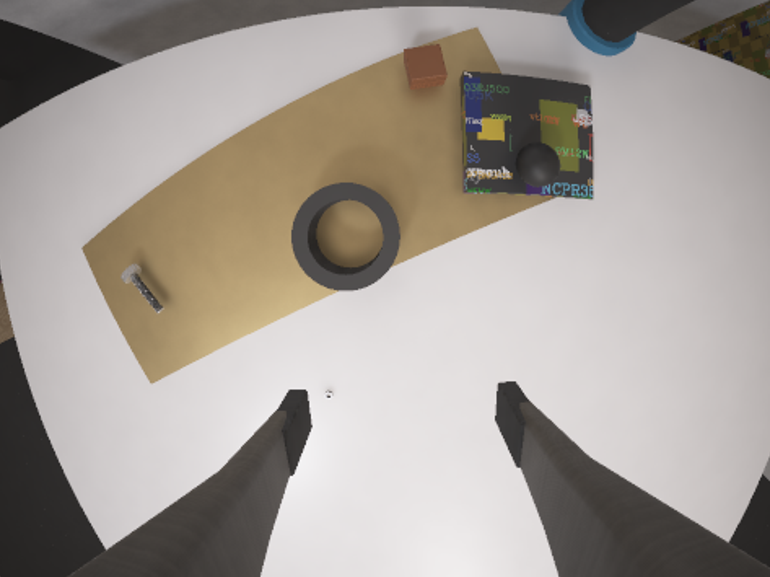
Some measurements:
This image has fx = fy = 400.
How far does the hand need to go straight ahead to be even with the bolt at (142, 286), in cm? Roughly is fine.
The bolt at (142, 286) is 31 cm ahead.
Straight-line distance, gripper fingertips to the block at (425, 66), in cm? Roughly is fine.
I'd put it at 36 cm.
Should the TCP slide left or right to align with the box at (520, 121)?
Right, I think.
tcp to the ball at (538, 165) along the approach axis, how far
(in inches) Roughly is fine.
Approx. 10 in.
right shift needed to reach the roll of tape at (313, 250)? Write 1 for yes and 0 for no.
0
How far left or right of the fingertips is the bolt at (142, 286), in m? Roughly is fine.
Roughly 0.32 m left for the bolt at (142, 286).
